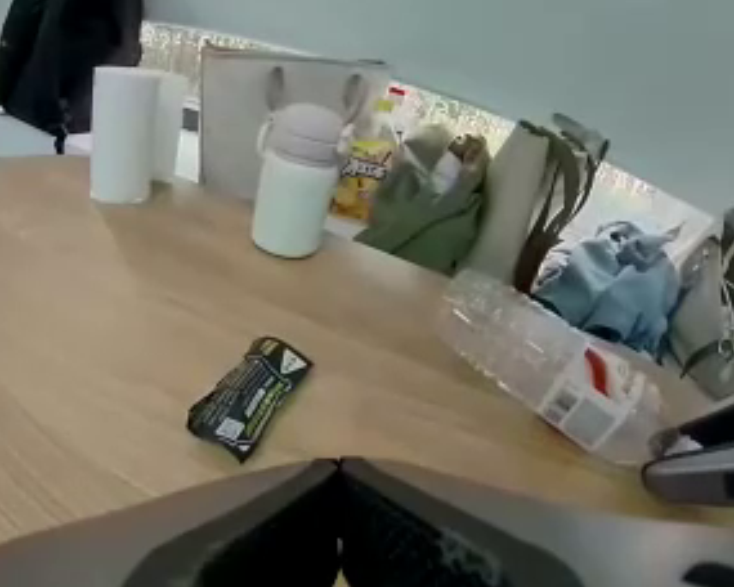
Measured in 3D, the distance from the surface at <225, 266> to the surface at <271, 418> is 15.5 centimetres.
Measured in 3D, the distance from the surface at <660, 163> to the surface at <315, 68> is 62.7 centimetres.
Measured in 3D, the distance from the surface at <573, 449> to the surface at <282, 1> is 80.6 centimetres.
In terms of distance to the camera, between the surface at <315, 68> and the surface at <660, 163> the larger belongs to the surface at <660, 163>.
Of the surface at <225, 266> and the surface at <282, 1>, the more distant from the viewpoint is the surface at <282, 1>.
The camera sees the surface at <573, 449> at a depth of 25.4 centimetres.
Seen from the camera, the surface at <524, 73> lies at a depth of 59.8 centimetres.
